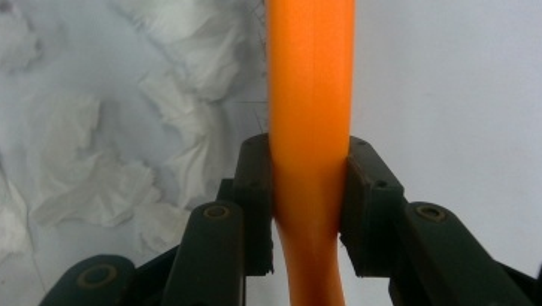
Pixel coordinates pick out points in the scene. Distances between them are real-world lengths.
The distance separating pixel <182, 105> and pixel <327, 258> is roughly 97 mm.
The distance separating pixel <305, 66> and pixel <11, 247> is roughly 149 mm.
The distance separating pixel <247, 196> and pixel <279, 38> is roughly 40 mm.
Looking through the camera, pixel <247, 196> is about 76 mm away.
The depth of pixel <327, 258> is 95 mm.
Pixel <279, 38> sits 81 mm from the camera.
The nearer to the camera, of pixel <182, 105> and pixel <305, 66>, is pixel <305, 66>.
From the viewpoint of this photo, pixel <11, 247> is 141 mm away.
